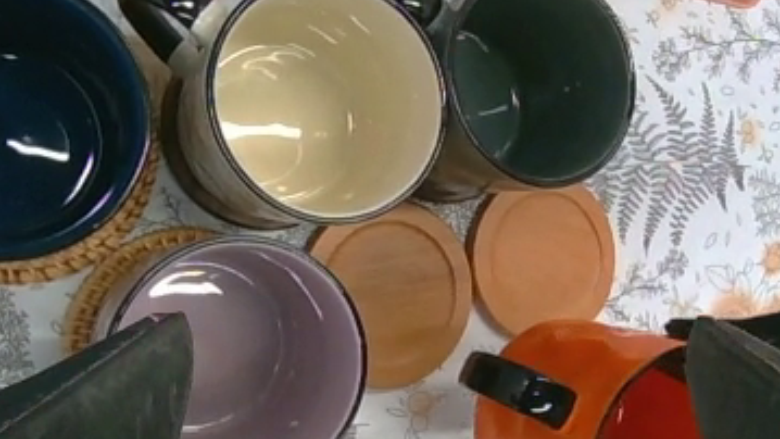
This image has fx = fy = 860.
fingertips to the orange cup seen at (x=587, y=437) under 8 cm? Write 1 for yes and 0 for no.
0
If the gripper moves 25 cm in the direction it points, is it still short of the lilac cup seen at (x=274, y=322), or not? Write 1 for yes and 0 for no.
0
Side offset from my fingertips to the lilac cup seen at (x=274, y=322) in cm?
Left 7.4 cm
